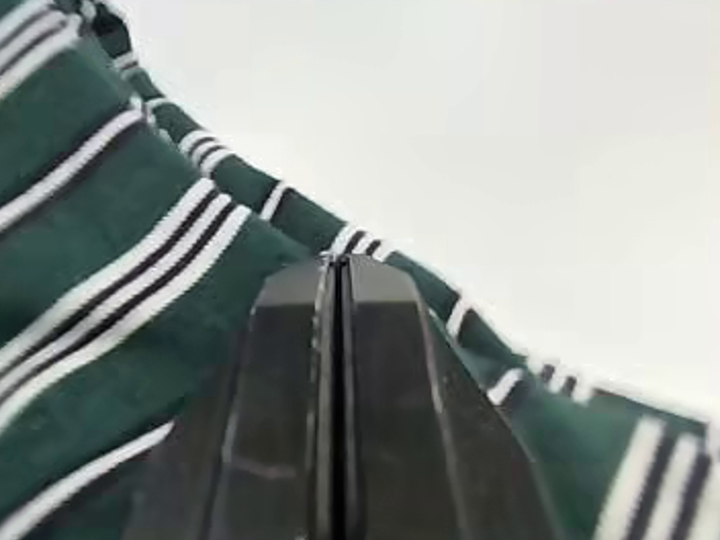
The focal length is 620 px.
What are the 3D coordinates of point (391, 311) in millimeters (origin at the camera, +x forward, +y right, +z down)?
(73, 4, 5)

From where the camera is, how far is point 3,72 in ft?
0.402

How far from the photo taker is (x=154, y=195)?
4.49 inches

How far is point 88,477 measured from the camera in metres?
0.092

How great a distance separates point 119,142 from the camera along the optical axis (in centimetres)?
12.1

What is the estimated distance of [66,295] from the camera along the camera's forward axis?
0.104 m

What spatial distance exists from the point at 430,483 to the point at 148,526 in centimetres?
2.6

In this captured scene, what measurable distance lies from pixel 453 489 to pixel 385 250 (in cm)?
6.5

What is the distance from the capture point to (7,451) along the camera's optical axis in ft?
0.309

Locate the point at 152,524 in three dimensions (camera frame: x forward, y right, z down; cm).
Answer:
(5.6, -1.9, 2.3)

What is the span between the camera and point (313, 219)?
4.67 inches

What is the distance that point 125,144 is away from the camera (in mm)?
120

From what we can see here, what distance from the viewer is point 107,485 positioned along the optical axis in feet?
0.300

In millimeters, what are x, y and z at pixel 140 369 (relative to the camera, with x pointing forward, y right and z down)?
(100, -36, 16)
